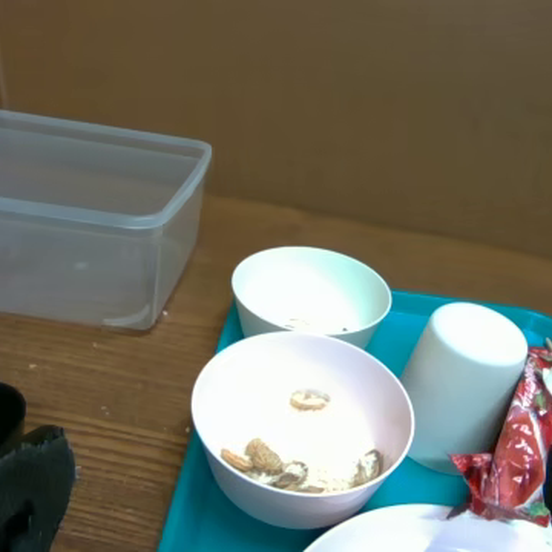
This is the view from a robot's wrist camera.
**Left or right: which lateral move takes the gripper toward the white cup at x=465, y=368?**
right

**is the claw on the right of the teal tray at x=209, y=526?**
yes

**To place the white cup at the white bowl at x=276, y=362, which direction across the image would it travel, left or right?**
left

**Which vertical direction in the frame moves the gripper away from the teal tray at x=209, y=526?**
up

